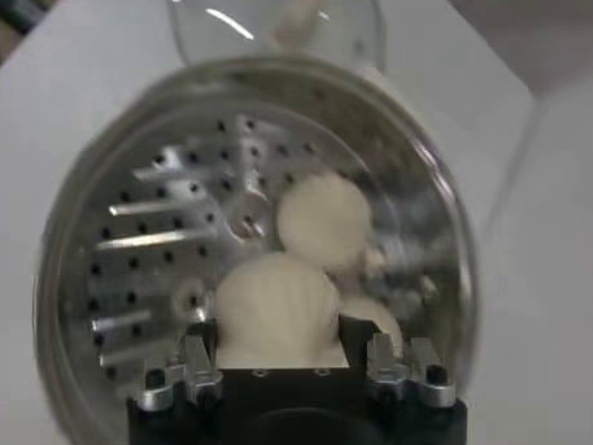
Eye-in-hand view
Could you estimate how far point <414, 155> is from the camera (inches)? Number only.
12.7
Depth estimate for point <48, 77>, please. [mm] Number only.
407
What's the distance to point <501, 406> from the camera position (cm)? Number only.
47.9
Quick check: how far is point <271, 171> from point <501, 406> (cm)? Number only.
36.7
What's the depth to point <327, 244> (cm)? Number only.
31.2
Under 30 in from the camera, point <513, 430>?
yes
